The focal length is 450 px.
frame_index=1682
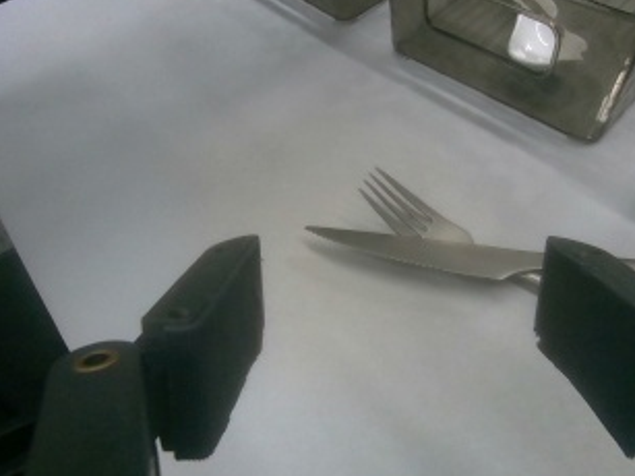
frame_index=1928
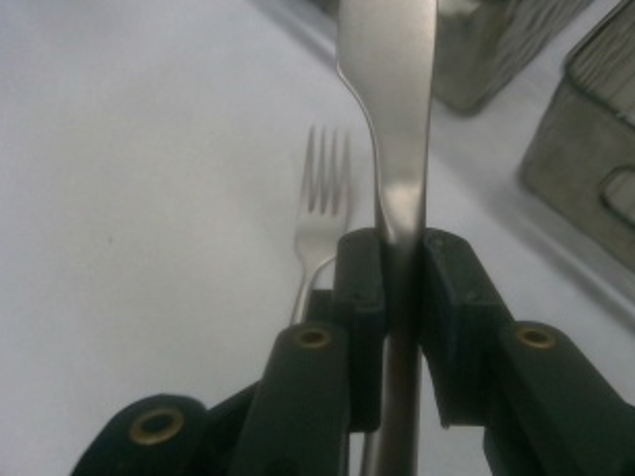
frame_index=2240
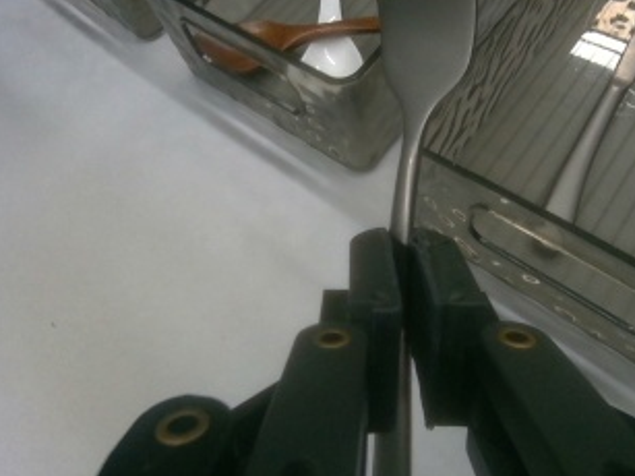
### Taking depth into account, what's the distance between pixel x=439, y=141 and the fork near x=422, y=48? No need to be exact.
110 mm

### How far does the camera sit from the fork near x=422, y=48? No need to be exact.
101 mm

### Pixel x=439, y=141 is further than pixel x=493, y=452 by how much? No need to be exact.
144 mm

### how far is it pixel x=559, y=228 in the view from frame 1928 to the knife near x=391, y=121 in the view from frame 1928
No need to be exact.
146 mm

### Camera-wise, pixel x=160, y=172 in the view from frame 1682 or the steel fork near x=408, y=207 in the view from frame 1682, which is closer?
The steel fork near x=408, y=207 in the view from frame 1682

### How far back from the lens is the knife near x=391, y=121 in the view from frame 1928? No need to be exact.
85 mm

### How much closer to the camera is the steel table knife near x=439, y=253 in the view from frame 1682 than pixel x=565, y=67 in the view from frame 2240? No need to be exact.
48 mm

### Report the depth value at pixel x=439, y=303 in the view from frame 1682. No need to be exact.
204 mm

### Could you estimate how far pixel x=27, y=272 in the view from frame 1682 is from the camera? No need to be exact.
265 mm

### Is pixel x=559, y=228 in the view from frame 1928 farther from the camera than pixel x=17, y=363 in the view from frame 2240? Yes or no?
No

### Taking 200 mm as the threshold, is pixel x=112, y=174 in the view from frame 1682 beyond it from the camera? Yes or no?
Yes

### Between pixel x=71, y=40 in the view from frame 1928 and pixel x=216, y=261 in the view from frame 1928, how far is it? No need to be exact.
174 mm

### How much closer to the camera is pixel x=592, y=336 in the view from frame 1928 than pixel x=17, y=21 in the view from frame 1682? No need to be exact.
243 mm

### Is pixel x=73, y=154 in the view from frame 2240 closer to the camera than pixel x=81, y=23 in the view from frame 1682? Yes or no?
Yes

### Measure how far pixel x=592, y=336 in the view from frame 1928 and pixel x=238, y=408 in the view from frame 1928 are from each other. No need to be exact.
172 mm

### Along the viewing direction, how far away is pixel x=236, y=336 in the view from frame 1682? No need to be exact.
84 mm

